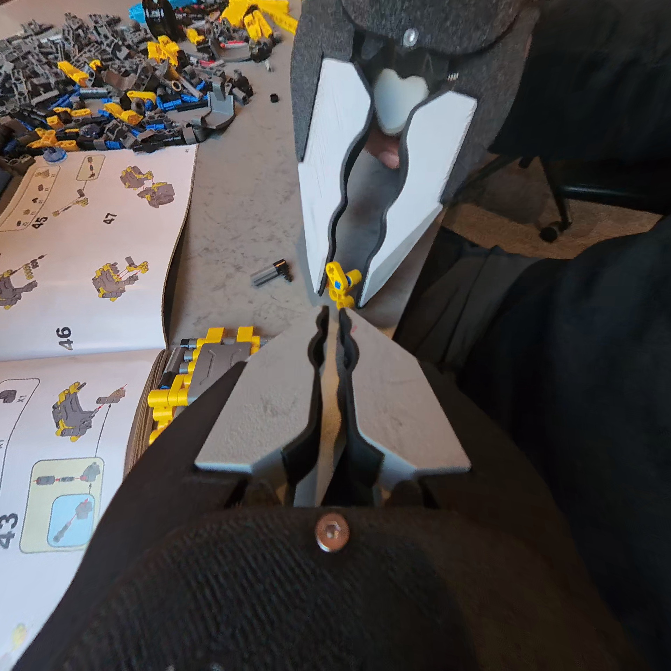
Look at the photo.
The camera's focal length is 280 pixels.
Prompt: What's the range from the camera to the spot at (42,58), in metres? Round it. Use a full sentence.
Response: The estimated depth of the spot at (42,58) from the camera is 0.27 m.

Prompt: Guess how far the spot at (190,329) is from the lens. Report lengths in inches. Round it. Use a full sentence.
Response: The camera sees the spot at (190,329) at a depth of 6 in.

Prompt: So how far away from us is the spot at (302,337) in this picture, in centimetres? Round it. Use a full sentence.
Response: Seen from the camera, the spot at (302,337) lies at a depth of 11 cm.

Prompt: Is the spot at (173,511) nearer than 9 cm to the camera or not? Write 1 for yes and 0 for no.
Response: 1

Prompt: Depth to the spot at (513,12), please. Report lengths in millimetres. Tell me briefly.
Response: The spot at (513,12) sits 105 mm from the camera.

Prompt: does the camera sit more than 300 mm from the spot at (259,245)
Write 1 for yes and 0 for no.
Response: 0

